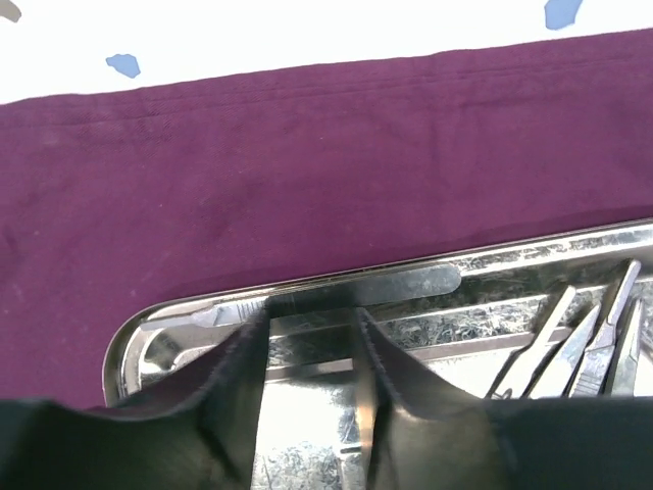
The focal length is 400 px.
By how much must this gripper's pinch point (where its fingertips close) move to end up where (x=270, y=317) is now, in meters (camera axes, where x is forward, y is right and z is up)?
(0.006, -0.016, -0.003)

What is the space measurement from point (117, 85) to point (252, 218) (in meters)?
0.079

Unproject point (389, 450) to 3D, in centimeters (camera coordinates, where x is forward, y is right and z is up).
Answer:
(6.8, 1.0, -3.5)

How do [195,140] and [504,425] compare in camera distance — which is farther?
[195,140]

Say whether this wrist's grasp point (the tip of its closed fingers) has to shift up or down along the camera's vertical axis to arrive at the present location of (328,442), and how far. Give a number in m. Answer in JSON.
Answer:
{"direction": "down", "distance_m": 0.051}

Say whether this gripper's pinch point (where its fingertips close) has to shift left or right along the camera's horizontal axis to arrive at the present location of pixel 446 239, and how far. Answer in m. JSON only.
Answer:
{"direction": "right", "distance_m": 0.049}

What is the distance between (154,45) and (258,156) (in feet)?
0.208

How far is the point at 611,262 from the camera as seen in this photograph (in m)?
0.134

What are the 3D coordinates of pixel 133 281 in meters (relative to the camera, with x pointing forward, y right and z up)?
(0.163, -0.083, -0.014)

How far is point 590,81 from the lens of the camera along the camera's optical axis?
0.432 feet

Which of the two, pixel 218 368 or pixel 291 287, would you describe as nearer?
pixel 218 368

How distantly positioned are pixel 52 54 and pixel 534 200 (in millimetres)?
199

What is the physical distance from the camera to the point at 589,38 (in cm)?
13.1

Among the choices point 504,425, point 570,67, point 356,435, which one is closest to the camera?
point 504,425

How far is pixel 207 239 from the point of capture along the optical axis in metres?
0.156

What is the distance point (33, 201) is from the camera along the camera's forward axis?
16.8 cm

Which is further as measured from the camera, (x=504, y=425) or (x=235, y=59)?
(x=235, y=59)

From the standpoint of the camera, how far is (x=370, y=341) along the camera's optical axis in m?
0.107

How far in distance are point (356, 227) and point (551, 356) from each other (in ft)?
0.274

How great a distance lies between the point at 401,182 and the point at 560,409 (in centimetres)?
11.6

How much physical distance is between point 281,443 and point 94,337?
3.59 inches

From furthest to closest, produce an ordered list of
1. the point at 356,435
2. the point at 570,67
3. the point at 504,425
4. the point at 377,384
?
the point at 356,435 → the point at 570,67 → the point at 377,384 → the point at 504,425

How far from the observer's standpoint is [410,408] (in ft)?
0.202

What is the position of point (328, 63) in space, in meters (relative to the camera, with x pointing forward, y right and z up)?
(0.145, -0.002, 0.067)

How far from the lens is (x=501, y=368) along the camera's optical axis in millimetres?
142

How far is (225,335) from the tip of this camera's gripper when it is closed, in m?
0.037

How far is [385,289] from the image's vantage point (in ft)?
0.482
